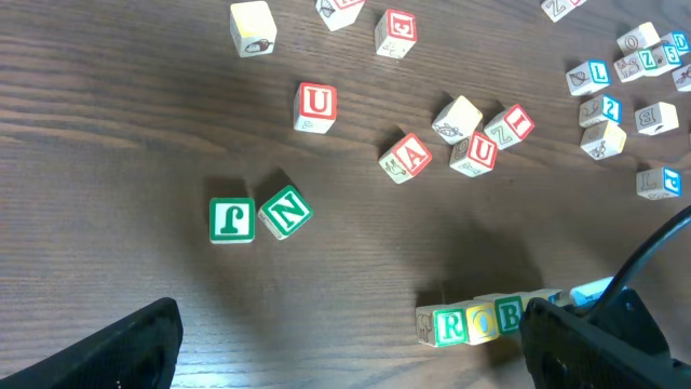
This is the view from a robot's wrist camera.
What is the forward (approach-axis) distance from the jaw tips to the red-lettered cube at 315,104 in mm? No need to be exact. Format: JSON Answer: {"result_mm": 219}
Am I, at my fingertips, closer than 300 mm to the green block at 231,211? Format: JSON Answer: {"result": true}
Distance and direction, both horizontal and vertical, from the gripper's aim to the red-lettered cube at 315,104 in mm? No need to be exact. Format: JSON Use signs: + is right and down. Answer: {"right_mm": -26, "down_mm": -13}
